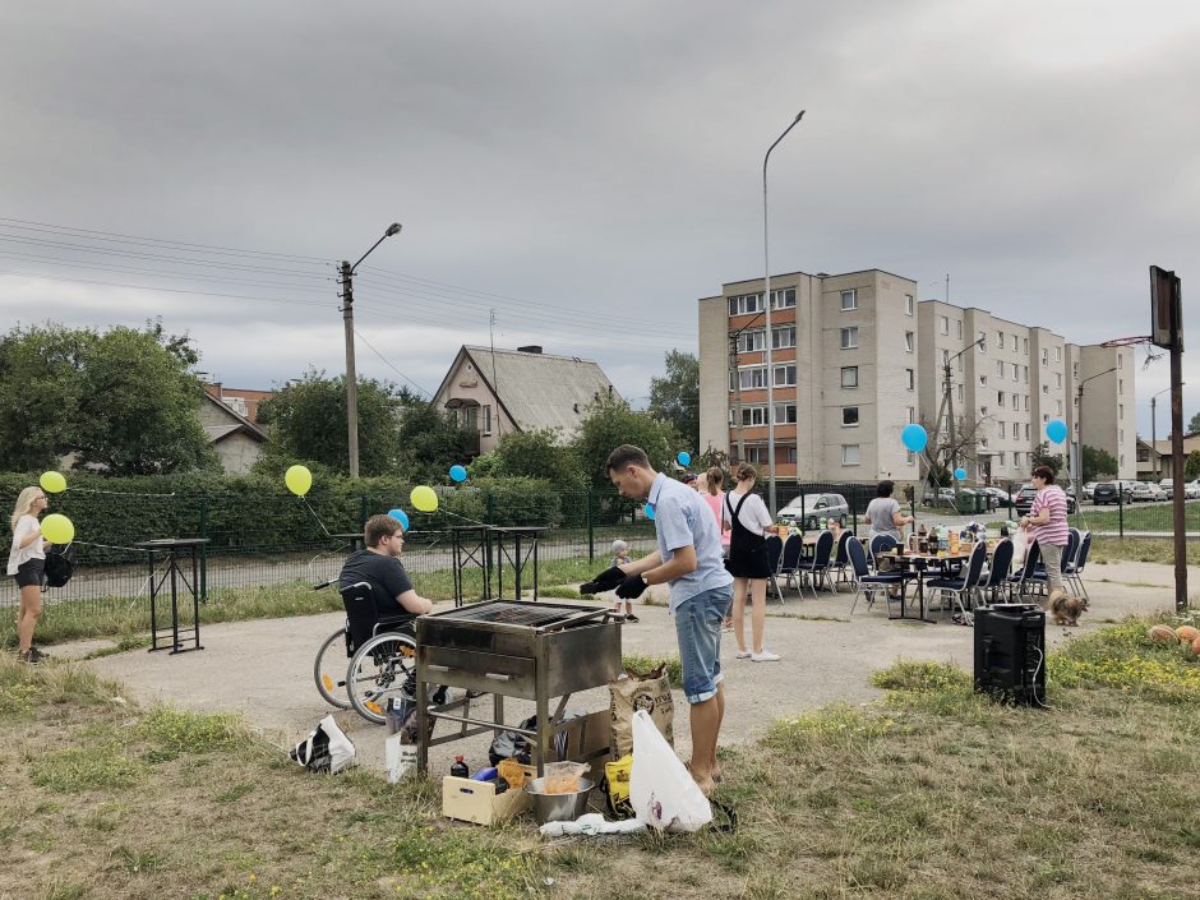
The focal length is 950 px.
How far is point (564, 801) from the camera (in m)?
4.422
